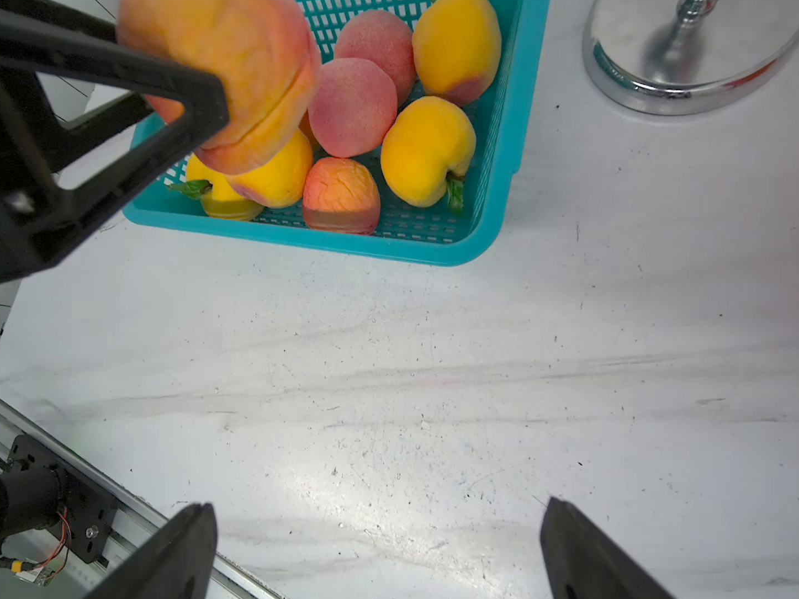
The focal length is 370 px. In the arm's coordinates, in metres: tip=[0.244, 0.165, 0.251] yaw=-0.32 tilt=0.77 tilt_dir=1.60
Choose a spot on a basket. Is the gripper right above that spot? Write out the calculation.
Basket: at (402, 243)
Going straight down, the gripper lands at: (466, 449)
Gap right in the picture ≈ -0.025 m
Gap up in the picture ≈ 0.129 m
Picture right, in the arm's axes = (cos(yaw), sin(yaw)) = (cos(-0.32), sin(-0.32)) = (0.949, -0.315)
Picture up, in the arm's axes = (-sin(yaw), cos(yaw)) = (0.315, 0.949)
Move = gap right * picture right + gap up * picture up = -0.025 * (0.949, -0.315) + 0.129 * (0.315, 0.949) = (0.017, 0.130) m
New position = tip + move = (0.244, 0.165) + (0.017, 0.130) = (0.261, 0.295) m
Distance to move = sqrt(0.017^2 + 0.130^2) = 0.131 m
Lined up (within 0.02 m)? 0.131 >= 0.02, so no
